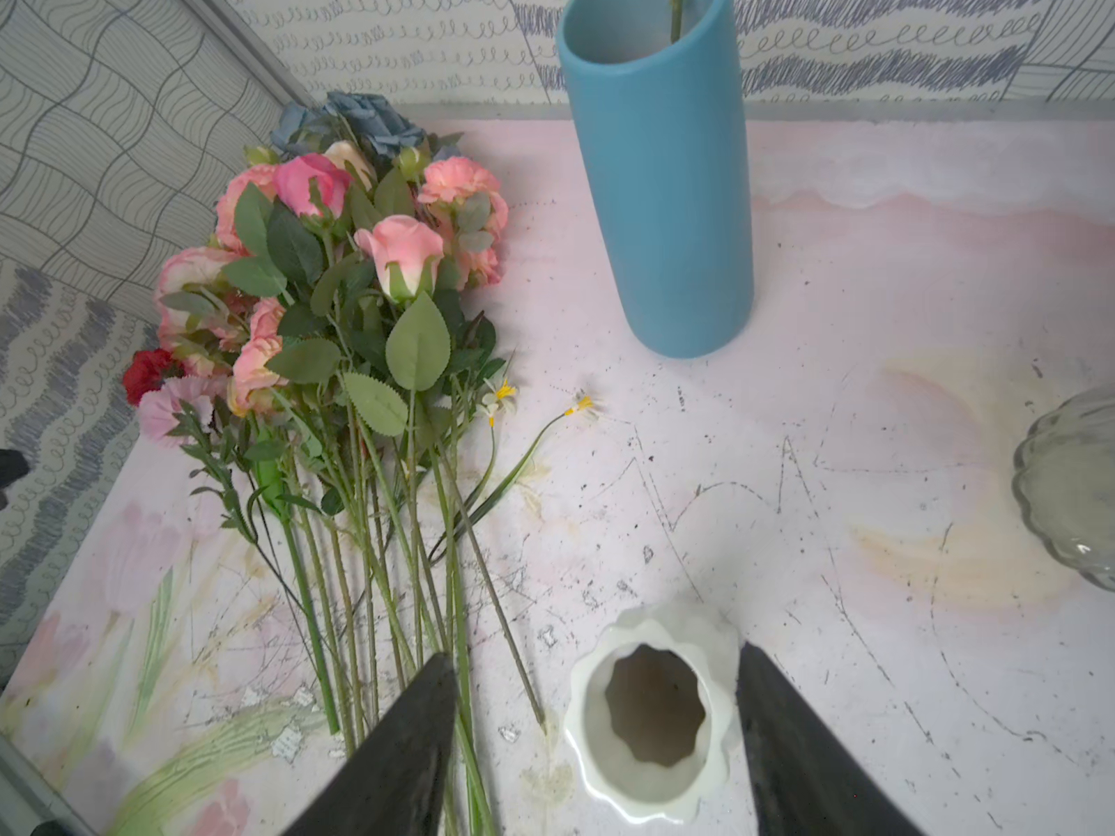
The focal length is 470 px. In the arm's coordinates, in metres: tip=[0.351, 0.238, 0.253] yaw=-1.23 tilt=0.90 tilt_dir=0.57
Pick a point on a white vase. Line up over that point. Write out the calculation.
White vase: at (649, 759)
Going straight down, the gripper lands at: (650, 656)
Error right in the image ≈ -0.001 m
Error up in the image ≈ -0.027 m
Image right, in the arm's axes = (cos(yaw), sin(yaw)) = (cos(-1.23), sin(-1.23)) = (0.334, -0.942)
Image up, in the arm's axes = (-sin(yaw), cos(yaw)) = (0.942, 0.334)
Move = error right · image right + error up · image up = -0.001 · (0.334, -0.942) + (-0.027) · (0.942, 0.334) = (-0.026, -0.008) m
Target = tip + move = (0.351, 0.238) + (-0.026, -0.008) = (0.325, 0.230) m
Length of the move = √((-0.026)² + (-0.008)²) = 0.027 m
Lined up before moving (within 0.02 m)? 0.027 ≥ 0.02, so no
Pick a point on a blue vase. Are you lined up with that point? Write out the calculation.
Blue vase: at (654, 94)
Going straight down, the gripper lands at: (650, 656)
Error right in the image ≈ 0.017 m
Error up in the image ≈ 0.186 m
Image right, in the arm's axes = (cos(yaw), sin(yaw)) = (cos(-1.23), sin(-1.23)) = (0.334, -0.942)
Image up, in the arm's axes = (-sin(yaw), cos(yaw)) = (0.942, 0.334)
Move = error right · image right + error up · image up = 0.017 · (0.334, -0.942) + 0.186 · (0.942, 0.334) = (0.181, 0.046) m
Target = tip + move = (0.351, 0.238) + (0.181, 0.046) = (0.532, 0.284) m
Length of the move = √(0.181² + 0.046²) = 0.187 m
Lined up (within 0.02 m)? 0.187 ≥ 0.02, so no
